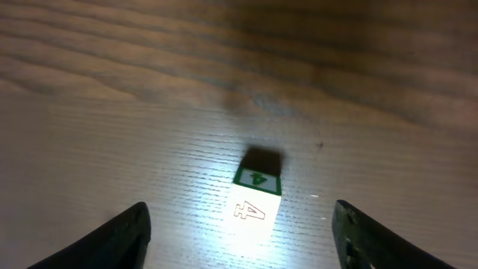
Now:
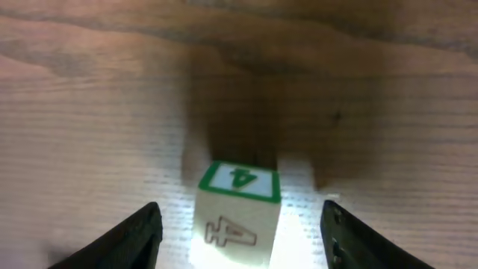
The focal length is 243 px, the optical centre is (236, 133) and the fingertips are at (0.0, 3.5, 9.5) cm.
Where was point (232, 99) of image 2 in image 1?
[255, 128]
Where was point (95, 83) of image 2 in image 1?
[164, 108]
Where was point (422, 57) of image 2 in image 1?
[375, 115]
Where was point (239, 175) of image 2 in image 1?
[256, 177]
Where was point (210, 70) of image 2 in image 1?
[242, 109]
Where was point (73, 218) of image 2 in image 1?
[134, 197]
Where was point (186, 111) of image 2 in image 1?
[223, 132]
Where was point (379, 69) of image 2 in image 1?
[349, 119]
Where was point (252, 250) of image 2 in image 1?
[262, 222]
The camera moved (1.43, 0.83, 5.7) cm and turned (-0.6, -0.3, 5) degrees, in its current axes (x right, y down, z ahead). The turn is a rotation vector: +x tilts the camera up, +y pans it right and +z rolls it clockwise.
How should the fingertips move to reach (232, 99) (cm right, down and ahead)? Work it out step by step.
In image 1: (255, 128)
Lens distortion: small
With the camera's turn undone = (255, 128) rotated by (0.6, 0.3, -5) degrees = (256, 124)
Disparity in y = 124 - 99 = 25 px
Pixels from centre = 124 - 133 = -9 px
Depth = (focal length * move down - pixels from centre * move ahead) / disparity = (243 * 0.83 - (-9) * 5.7) / 25 = (201.69 - (-51.3)) / 25 = 252.99 / 25 = 10.1 cm
Right of the camera = (x - centre x) * depth / focal length = (232 - 236) * 10.1 / 243 = -0.2 cm
Down from the camera = (y - centre y) * depth / focal length = (99 - 133) * 10.1 / 243 = -1.4 cm
Offset = (right, down, depth) - fingertips = (-0.2, -1.4, 10.1) - (0.0, 3.5, 9.5) = (-0.2, -4.9, 0.6) cm
Between the fingers? no
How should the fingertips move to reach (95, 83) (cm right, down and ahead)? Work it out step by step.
In image 1: (164, 108)
Lens distortion: small
With the camera's turn undone = (164, 108) rotated by (0.6, 0.3, -5) degrees = (163, 112)
Disparity in x = 163 - 95 = 68 px
Pixels from centre = 163 - 236 = -73 px
Depth = (focal length * move right - pixels from centre * move ahead) / disparity = (243 * 1.43 - (-73) * 5.7) / 68 = (347.49 - (-416.1)) / 68 = 763.59 / 68 = 11.2 cm
Right of the camera = (x - centre x) * depth / focal length = (95 - 236) * 11.2 / 243 = -6.5 cm
Down from the camera = (y - centre y) * depth / focal length = (83 - 133) * 11.2 / 243 = -2.3 cm
Offset = (right, down, depth) - fingertips = (-6.5, -2.3, 11.2) - (0.0, 3.5, 9.5) = (-6.5, -5.8, 1.7) cm
Between the fingers? no
